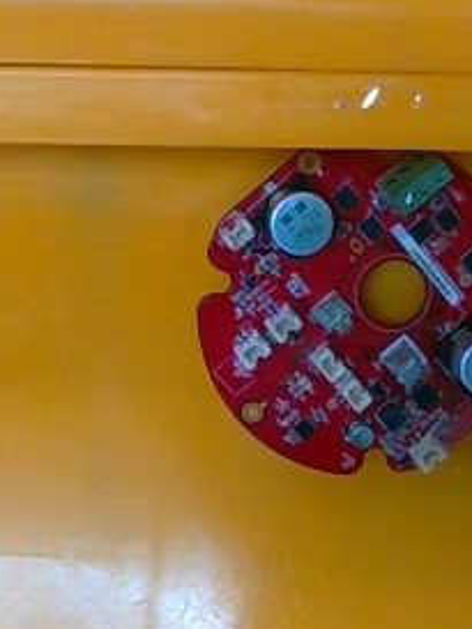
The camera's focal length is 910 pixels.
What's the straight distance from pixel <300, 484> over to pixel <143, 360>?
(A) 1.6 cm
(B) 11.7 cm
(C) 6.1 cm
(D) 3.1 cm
C
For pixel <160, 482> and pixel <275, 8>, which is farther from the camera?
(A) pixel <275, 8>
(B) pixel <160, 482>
B
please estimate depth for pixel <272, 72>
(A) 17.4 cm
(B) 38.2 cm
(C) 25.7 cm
A
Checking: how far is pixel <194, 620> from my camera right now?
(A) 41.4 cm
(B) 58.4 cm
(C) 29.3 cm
C
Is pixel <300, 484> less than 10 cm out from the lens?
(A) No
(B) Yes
A
